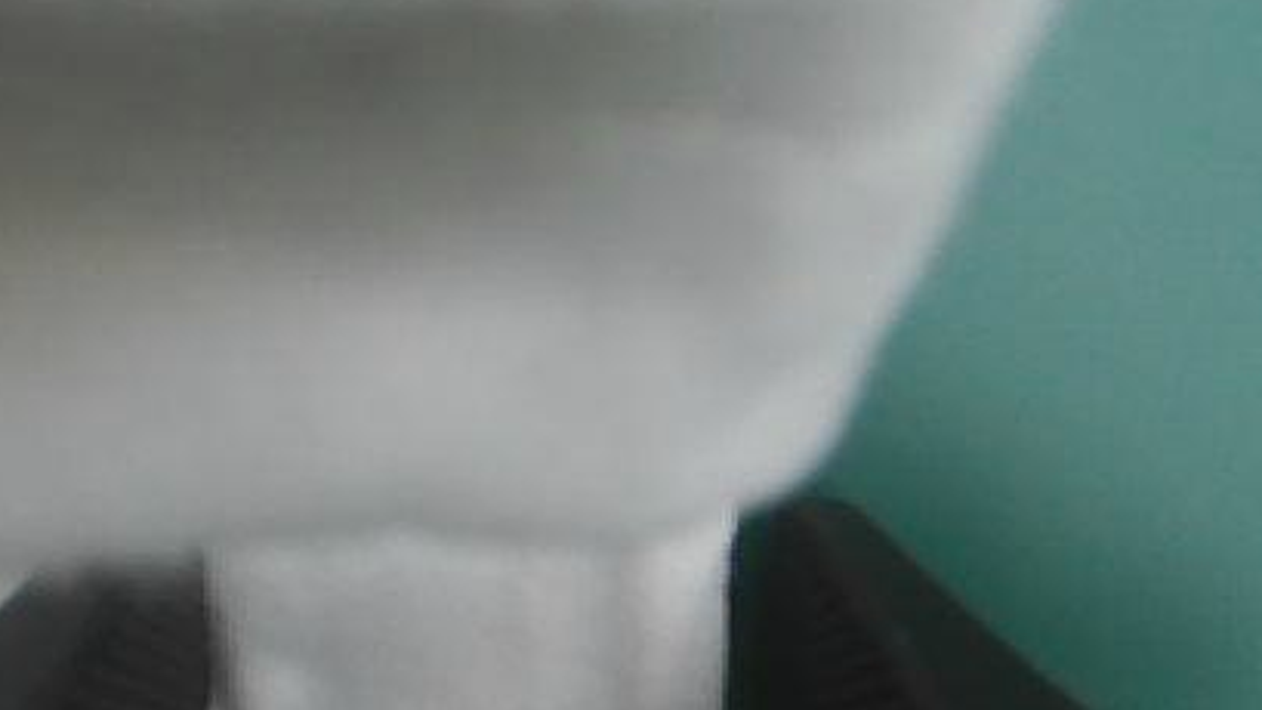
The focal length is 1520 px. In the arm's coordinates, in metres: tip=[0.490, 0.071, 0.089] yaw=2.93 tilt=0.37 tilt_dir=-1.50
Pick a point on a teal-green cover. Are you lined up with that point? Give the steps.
Teal-green cover: pixel (1245, 152)
Where the gripper would land: (485, 603)
Offset right in the image ≈ 0.059 m
Offset up in the image ≈ 0.037 m
Image right, in the arm's axes = (cos(yaw), sin(yaw)) = (cos(2.93), sin(2.93)) = (-0.978, 0.210)
Image up, in the arm's axes = (-sin(yaw), cos(yaw)) = (-0.210, -0.978)
Move = offset right * image right + offset up * image up = 0.059 * (-0.978, 0.210) + 0.037 * (-0.210, -0.978) = (-0.065, -0.024) m
Target = tip + move = (0.490, 0.071) + (-0.065, -0.024) = (0.425, 0.047) m
Distance to move = sqrt((-0.065)^2 + (-0.024)^2) = 0.069 m
Lined up (within 0.02 m)? 0.069 >= 0.02, so no
